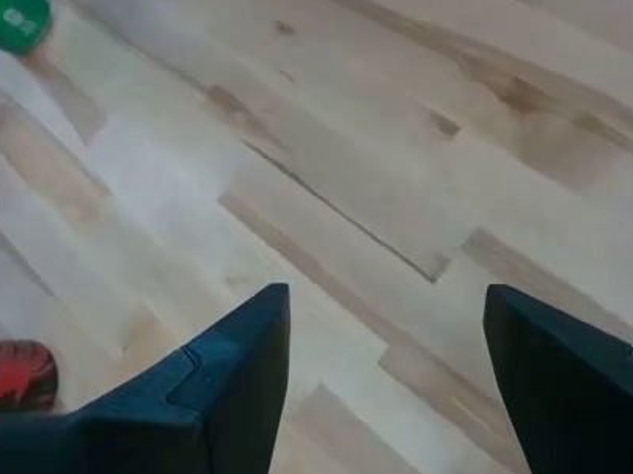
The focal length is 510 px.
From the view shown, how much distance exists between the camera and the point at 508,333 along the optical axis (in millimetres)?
93

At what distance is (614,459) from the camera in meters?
0.063

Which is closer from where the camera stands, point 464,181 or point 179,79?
point 464,181

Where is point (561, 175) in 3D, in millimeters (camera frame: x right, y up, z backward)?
(140, 35, -280)

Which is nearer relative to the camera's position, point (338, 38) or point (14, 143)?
point (338, 38)

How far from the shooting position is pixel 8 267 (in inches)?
16.48

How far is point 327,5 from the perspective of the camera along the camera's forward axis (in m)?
0.360

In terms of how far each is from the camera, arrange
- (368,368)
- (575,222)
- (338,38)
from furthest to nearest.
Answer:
(338,38) > (368,368) > (575,222)

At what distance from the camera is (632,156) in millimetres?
268

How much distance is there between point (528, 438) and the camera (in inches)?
3.41

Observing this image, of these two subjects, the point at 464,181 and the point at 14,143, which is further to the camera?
the point at 14,143

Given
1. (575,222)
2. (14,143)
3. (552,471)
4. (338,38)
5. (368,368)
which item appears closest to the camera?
(552,471)

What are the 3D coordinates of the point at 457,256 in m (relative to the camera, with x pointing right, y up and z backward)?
(0.083, -0.011, -0.293)

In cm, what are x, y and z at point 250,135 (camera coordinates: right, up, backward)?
(-4.5, 7.1, -36.2)

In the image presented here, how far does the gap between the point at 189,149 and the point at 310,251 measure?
0.125m

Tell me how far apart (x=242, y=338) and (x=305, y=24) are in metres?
0.329

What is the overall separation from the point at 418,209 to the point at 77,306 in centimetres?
25.7

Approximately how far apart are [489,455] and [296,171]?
20.6 cm

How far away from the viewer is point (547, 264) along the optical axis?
0.274 meters

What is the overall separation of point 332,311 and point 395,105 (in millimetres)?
137

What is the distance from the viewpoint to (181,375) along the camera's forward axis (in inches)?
2.71

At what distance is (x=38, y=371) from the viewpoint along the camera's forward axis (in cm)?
35.3

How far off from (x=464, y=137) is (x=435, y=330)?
11.7 centimetres
